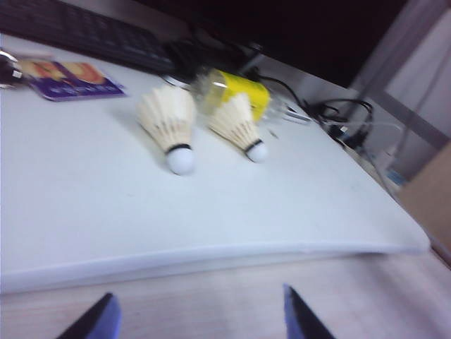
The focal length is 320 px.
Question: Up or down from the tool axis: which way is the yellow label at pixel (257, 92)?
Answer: down

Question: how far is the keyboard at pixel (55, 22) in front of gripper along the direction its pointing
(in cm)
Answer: 36.3 centimeters

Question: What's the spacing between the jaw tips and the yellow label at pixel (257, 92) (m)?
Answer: 0.418 meters

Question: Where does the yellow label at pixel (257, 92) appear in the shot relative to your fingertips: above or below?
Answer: above

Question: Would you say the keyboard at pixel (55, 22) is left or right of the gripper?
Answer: left

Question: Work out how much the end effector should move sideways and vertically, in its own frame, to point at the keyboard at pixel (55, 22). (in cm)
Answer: left by 20.9 centimeters, up by 4.7 centimeters

